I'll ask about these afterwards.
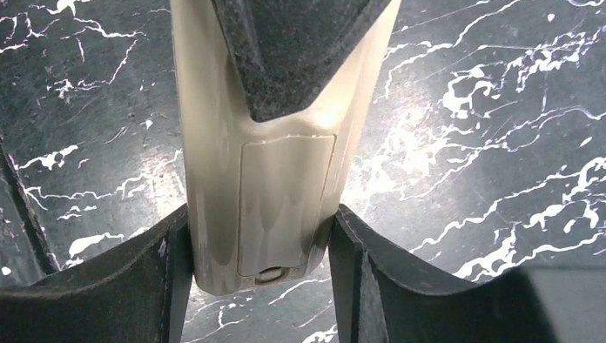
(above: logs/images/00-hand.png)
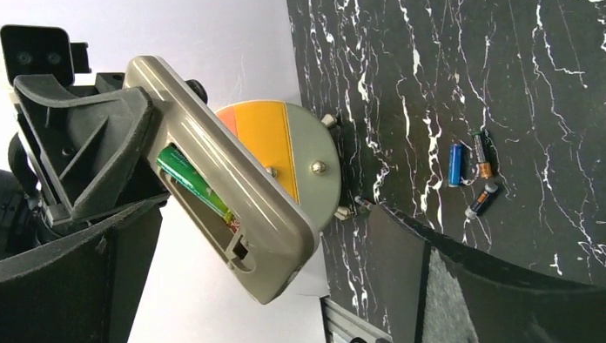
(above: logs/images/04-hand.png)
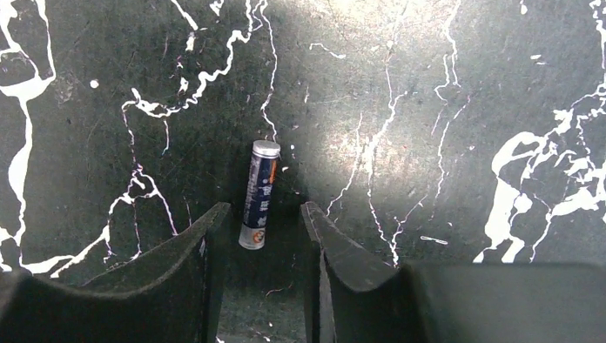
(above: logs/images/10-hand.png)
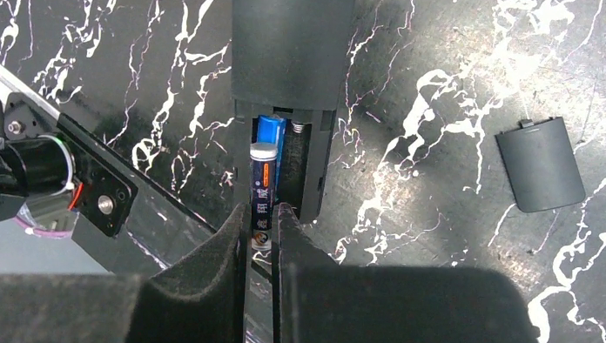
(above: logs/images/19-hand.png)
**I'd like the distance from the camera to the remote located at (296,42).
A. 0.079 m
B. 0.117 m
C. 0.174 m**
B.

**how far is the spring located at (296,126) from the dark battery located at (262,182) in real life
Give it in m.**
0.024 m

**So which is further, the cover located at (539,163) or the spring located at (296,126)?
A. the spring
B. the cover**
B.

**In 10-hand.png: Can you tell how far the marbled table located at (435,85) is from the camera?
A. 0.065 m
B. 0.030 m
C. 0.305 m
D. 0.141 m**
D.

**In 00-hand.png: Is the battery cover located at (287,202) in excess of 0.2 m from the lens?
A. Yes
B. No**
B.

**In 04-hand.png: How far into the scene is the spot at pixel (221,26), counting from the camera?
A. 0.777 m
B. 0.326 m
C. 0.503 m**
A.

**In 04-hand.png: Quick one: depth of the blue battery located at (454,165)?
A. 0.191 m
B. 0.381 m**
B.

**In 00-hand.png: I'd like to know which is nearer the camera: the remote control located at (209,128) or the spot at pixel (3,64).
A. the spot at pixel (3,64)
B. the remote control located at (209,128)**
B.

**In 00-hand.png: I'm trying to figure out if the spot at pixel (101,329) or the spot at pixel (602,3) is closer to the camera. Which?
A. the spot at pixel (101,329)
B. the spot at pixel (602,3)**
A.

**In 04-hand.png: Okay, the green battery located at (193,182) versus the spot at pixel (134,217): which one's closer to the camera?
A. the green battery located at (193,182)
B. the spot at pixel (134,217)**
B.

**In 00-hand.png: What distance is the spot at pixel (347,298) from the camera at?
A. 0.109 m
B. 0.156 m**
A.

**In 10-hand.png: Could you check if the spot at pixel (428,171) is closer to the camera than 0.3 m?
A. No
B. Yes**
B.

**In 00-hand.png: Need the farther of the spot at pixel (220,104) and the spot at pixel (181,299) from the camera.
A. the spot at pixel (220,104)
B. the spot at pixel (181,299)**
B.

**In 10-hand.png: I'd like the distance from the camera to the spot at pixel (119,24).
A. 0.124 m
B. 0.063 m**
A.

